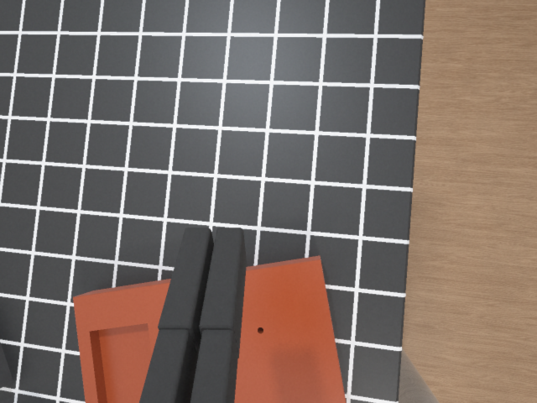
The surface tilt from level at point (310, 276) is 0°.
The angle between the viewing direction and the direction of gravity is 9°.
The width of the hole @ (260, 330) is 0.4 cm.
